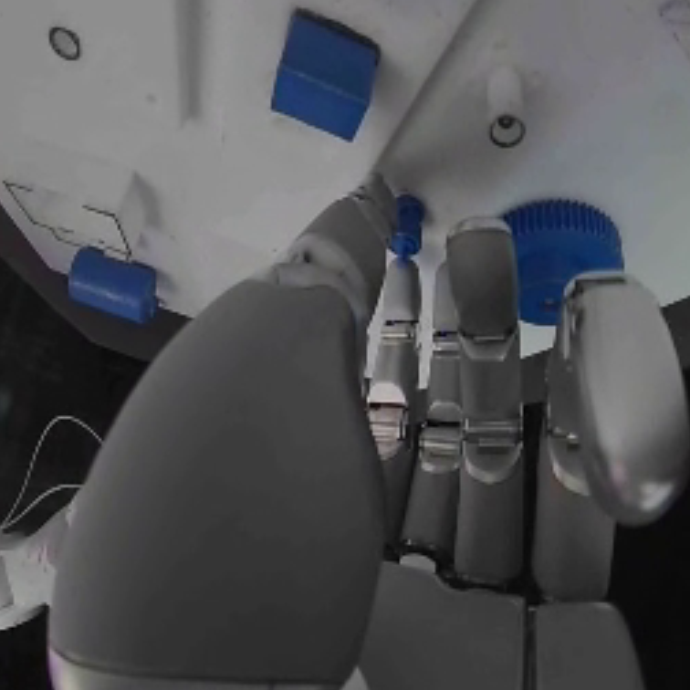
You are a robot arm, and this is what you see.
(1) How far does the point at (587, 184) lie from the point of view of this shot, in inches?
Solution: 4.3
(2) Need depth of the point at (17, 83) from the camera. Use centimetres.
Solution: 9.4
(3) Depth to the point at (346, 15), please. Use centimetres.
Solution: 7.3
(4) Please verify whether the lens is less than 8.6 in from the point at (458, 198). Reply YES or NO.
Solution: YES
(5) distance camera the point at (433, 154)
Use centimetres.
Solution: 11.7
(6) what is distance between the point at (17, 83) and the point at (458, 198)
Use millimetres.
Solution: 177
